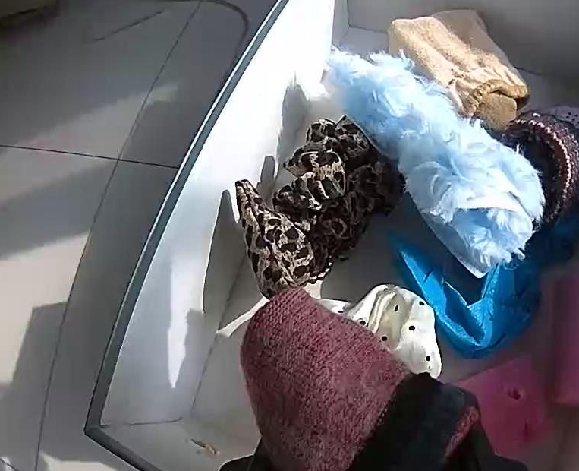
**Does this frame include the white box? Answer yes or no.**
Yes.

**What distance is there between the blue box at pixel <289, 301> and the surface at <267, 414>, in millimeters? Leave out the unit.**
Not in this picture.

